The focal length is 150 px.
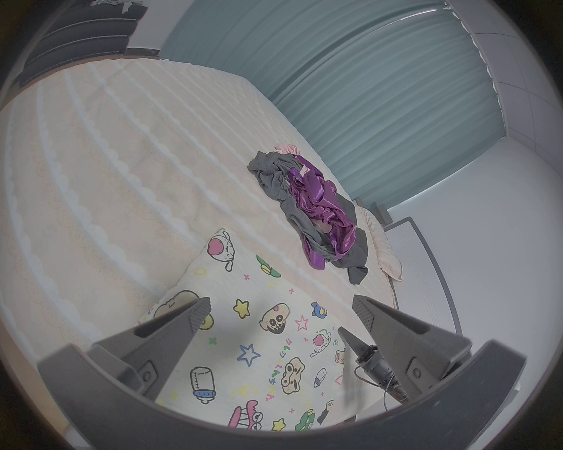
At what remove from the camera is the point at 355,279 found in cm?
48.0

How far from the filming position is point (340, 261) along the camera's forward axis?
431 mm

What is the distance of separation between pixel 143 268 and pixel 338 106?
1.62 m

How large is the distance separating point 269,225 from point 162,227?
0.628 ft

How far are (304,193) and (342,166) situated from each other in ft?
4.46

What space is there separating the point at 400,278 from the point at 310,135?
1547 mm

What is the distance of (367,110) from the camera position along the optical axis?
1054mm

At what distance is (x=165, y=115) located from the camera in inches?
8.37

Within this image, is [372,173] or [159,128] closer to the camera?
[159,128]

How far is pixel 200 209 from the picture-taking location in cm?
20.3

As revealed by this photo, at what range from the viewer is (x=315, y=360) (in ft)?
0.58

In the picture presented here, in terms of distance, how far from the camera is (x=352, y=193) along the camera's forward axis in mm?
1687

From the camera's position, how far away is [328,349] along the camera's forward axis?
204 mm

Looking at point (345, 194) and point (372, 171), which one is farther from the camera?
point (372, 171)

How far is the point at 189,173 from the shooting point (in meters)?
0.21

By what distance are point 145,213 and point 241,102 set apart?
625 mm

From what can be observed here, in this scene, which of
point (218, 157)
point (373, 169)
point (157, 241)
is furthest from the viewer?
point (373, 169)

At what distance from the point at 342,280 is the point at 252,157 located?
0.45 metres

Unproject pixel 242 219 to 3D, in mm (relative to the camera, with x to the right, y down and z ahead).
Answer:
(-66, -10, 256)

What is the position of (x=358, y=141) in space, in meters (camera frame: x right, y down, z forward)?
(0.752, -0.820, 1.271)

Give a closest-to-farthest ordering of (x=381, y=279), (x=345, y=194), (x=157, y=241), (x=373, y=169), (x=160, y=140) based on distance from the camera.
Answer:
(x=157, y=241) → (x=160, y=140) → (x=381, y=279) → (x=345, y=194) → (x=373, y=169)

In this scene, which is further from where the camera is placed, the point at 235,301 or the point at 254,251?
the point at 254,251

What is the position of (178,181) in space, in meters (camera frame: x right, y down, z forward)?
(-0.150, -0.064, 0.192)
